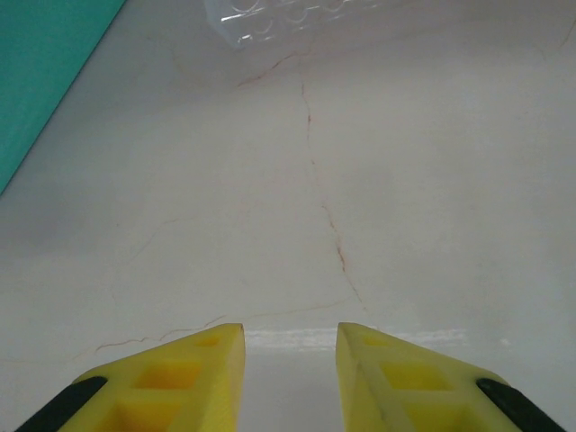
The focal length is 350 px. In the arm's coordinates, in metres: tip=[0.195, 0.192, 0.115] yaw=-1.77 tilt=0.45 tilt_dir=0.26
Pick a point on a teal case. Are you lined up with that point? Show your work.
Teal case: pixel (49, 36)
Going straight down, the gripper lands at: (329, 265)
Error right in the image ≈ -0.158 m
Error up in the image ≈ 0.127 m
Image right, in the arm's axes = (cos(yaw), sin(yaw)) = (cos(-1.77), sin(-1.77)) = (-0.198, -0.980)
Image up, in the arm's axes = (-sin(yaw), cos(yaw)) = (0.980, -0.198)
Move = error right × image right + error up × image up = -0.158 × (-0.198, -0.980) + 0.127 × (0.980, -0.198) = (0.156, 0.130) m
New position = tip + move = (0.195, 0.192) + (0.156, 0.130) = (0.351, 0.322) m
Distance to move = √(0.156² + 0.130²) = 0.203 m
Lined up (within 0.02 m)? 0.203 ≥ 0.02, so no
